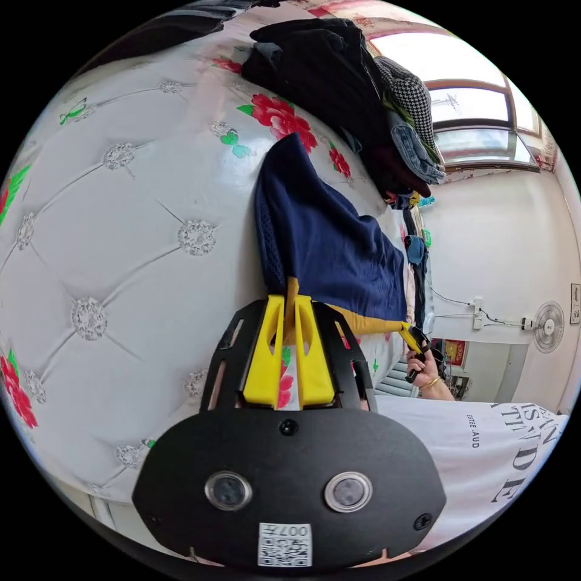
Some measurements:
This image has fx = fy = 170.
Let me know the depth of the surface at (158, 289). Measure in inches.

Close to 4.1 in.

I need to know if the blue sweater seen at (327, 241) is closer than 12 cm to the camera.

no

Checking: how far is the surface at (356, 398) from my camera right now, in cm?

Its depth is about 6.0 cm.

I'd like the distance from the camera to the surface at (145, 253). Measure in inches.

Around 3.8 in.

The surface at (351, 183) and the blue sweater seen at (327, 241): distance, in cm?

Around 20.5 cm, point to point.

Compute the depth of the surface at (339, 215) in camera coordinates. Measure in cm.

Its depth is about 23.4 cm.

